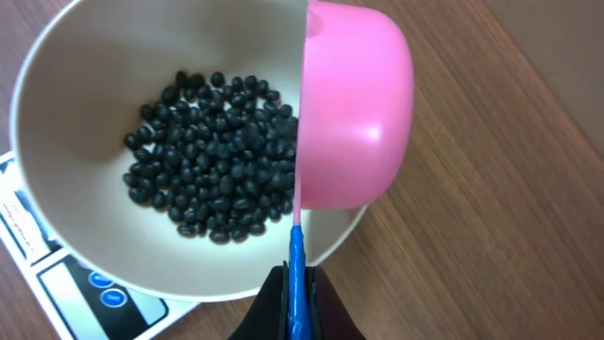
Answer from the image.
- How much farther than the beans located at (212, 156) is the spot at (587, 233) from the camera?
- 10.6 cm
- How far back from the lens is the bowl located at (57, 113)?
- 14.5 cm
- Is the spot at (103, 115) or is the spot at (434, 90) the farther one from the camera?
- the spot at (434, 90)
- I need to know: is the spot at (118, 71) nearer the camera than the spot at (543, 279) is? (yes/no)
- yes
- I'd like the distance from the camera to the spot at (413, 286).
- 25.2 cm
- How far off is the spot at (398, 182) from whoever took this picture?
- 26.8 cm
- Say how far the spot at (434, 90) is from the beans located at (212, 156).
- 22.4 cm
